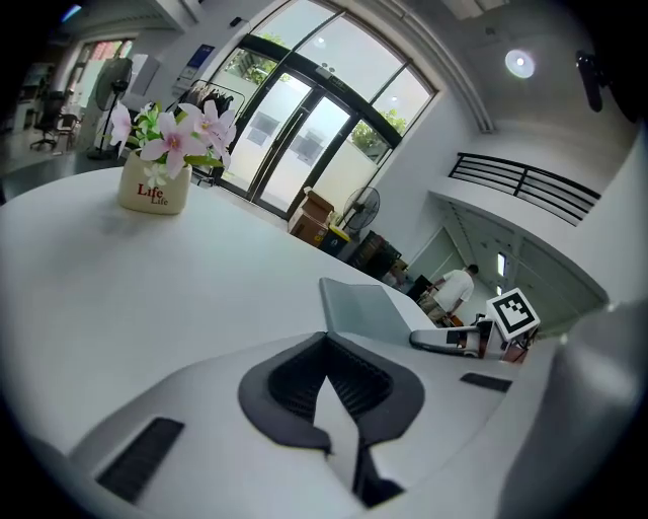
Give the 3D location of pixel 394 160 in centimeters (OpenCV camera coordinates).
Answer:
(130.3, -183.7, 242.4)

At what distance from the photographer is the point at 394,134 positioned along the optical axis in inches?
92.36

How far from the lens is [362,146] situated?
8.181 feet

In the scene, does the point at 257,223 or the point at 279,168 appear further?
the point at 279,168

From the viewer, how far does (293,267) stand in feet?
1.002

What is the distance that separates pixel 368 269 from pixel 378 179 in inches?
66.67

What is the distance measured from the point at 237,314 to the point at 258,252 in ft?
0.463

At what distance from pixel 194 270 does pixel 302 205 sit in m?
2.432

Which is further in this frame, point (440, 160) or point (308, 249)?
point (440, 160)

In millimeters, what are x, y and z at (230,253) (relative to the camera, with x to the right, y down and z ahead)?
(-147, -8, 218)

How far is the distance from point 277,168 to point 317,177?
727 mm

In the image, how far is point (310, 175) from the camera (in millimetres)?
2566

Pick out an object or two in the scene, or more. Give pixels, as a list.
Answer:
- notebook (366, 308)

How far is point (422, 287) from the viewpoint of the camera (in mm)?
3977

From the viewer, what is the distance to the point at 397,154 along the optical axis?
7.799 ft

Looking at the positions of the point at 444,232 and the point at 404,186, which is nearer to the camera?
the point at 404,186

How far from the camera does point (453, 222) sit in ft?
11.205

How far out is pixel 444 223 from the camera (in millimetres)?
3384
